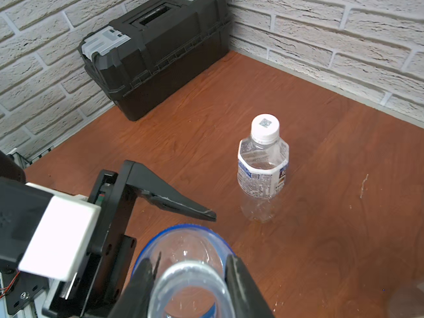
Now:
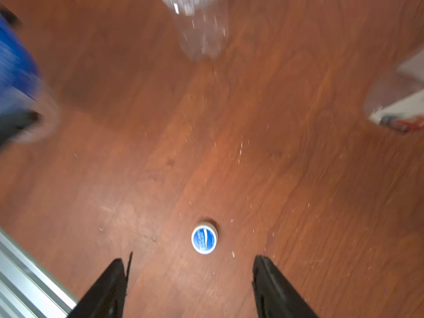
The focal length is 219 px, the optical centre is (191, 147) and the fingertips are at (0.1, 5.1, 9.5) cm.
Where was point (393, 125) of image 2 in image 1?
out of view
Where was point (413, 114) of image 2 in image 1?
out of view
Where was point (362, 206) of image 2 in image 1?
out of view
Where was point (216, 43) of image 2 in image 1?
[266, 213]
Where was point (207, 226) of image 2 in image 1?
out of view
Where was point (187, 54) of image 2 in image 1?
[244, 213]
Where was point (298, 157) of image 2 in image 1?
out of view
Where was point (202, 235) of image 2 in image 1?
out of view
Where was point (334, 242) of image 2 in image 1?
out of view
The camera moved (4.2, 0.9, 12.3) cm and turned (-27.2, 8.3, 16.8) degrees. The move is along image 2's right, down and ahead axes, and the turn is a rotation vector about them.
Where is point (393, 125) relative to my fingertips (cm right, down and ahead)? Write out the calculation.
Same point in image 1: out of view, so can't triangulate
Estimated depth ≈ 23.0 cm
Right of the camera ≈ 21.3 cm
Down from the camera ≈ -2.1 cm
From the fingertips = (right, down, depth) − fingertips = (21.3, -2.1, 23.0) − (0.1, 5.1, 9.5) = (21.2, -7.2, 13.5) cm
Between the fingers? no
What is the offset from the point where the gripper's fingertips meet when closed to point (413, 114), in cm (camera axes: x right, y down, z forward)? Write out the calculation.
Same point in image 1: out of view, so can't triangulate
Estimated depth ≈ 19.4 cm
Right of the camera ≈ 19.7 cm
Down from the camera ≈ -2.7 cm
From the fingertips = (right, down, depth) − fingertips = (19.7, -2.7, 19.4) − (0.1, 5.1, 9.5) = (19.6, -7.8, 9.9) cm
Between the fingers? no
